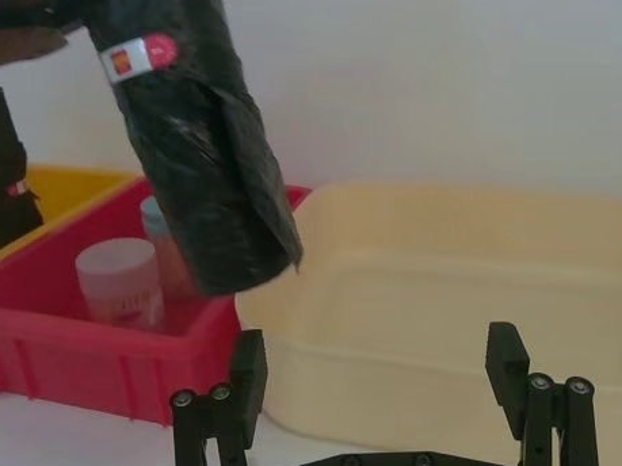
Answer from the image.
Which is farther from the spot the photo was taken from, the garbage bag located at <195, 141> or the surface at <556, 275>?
the surface at <556, 275>
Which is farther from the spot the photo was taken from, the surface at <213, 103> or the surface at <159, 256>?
the surface at <159, 256>
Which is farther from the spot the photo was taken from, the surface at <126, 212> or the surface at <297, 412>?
the surface at <126, 212>
